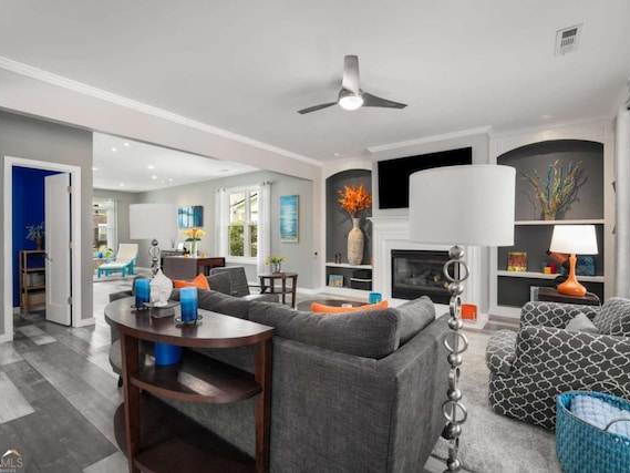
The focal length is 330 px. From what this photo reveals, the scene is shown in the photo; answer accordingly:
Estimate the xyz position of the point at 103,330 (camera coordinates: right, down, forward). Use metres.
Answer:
(-2.62, 1.16, 3.96)

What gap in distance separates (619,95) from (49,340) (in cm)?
679

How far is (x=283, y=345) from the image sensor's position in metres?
1.46

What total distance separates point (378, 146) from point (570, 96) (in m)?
2.54

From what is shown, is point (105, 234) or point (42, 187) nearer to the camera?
point (42, 187)

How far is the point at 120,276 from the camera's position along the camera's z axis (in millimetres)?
9087

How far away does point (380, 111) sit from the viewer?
3.96m

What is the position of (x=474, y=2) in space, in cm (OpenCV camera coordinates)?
(103, -152, 214)

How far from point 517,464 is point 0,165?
17.9 ft

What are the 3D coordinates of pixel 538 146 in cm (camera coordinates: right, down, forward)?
(320, -128, 473)

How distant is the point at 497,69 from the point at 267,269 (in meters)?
5.73

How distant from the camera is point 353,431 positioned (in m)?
1.26

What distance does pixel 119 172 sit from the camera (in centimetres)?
772

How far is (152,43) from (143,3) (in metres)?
0.47

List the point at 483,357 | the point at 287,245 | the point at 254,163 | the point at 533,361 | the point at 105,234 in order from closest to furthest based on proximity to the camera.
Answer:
1. the point at 533,361
2. the point at 483,357
3. the point at 254,163
4. the point at 287,245
5. the point at 105,234

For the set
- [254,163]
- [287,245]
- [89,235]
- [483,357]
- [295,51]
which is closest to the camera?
[295,51]

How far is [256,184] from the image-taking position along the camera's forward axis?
7.75 m

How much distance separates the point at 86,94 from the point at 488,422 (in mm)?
4486

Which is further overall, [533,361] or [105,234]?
[105,234]

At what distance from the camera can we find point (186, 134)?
4170 mm

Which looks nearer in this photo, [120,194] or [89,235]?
[89,235]

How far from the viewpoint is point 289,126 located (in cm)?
451

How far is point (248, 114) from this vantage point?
13.3 ft
